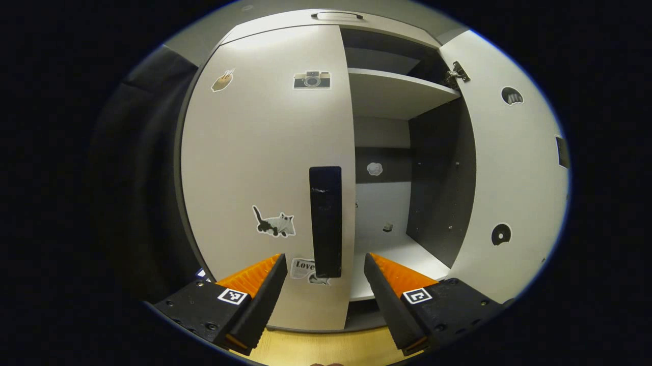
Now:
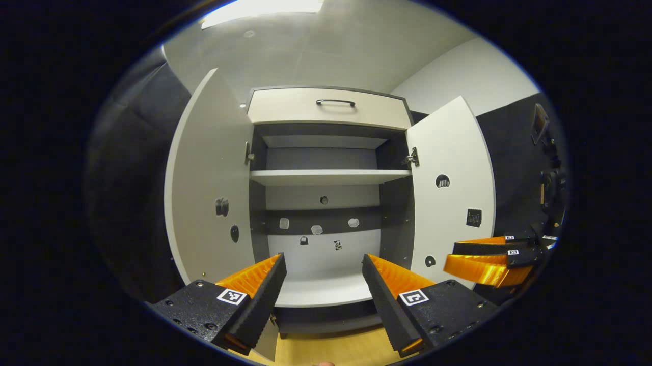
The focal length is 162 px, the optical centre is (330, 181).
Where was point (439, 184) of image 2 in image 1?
[508, 99]
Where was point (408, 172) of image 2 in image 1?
[456, 90]
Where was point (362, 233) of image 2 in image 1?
[386, 186]
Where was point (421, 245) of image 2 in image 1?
[485, 207]
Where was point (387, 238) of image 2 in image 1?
[419, 196]
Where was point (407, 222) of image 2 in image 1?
[456, 169]
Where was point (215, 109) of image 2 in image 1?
out of view
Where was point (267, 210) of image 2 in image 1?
hidden
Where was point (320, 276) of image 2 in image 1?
hidden
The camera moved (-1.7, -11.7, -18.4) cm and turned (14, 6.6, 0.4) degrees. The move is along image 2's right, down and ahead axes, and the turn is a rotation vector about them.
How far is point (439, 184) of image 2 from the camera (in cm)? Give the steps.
Match in image 1: (508, 99)
Lens distortion: too large to triangulate
Depth: about 32.7 cm
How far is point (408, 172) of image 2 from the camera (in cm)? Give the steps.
Match in image 1: (456, 90)
Lens distortion: too large to triangulate
Depth: about 46.0 cm
